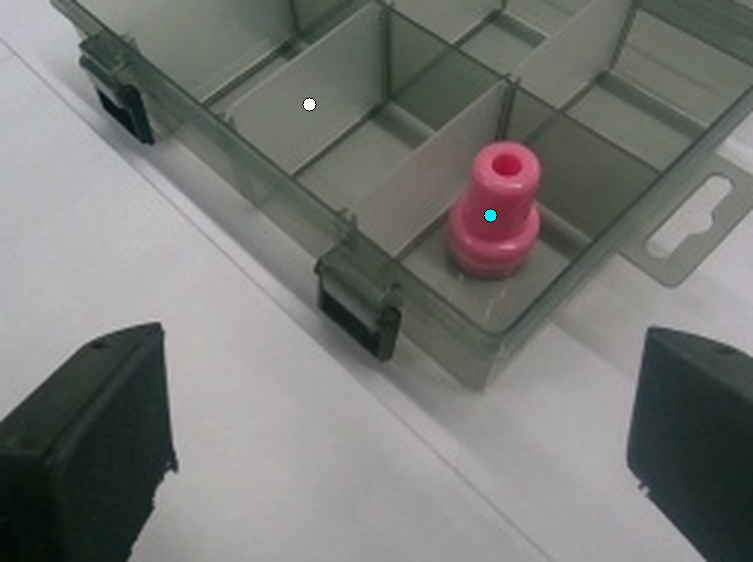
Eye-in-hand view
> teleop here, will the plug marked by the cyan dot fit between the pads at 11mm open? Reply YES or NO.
NO
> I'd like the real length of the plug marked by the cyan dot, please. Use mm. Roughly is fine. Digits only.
39
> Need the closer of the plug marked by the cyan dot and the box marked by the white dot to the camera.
plug
